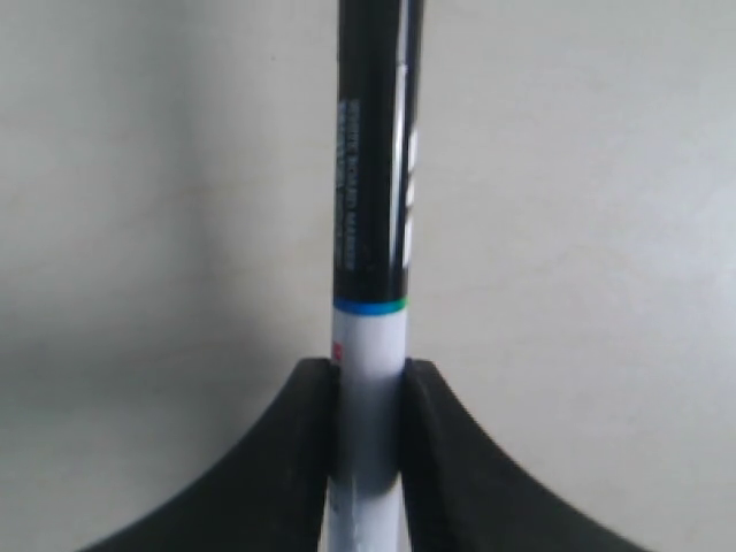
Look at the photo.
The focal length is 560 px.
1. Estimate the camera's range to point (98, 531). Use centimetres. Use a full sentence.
Point (98, 531) has a depth from the camera of 14 cm.
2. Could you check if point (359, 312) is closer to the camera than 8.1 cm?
no
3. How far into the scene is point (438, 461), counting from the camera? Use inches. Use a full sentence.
Seen from the camera, point (438, 461) lies at a depth of 3 in.
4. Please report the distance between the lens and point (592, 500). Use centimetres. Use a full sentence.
Point (592, 500) appears at a camera distance of 16 cm.
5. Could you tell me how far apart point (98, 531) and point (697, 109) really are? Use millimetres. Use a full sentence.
The estimated distance from point (697, 109) to point (98, 531) is 184 mm.
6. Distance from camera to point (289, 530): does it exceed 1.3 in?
yes
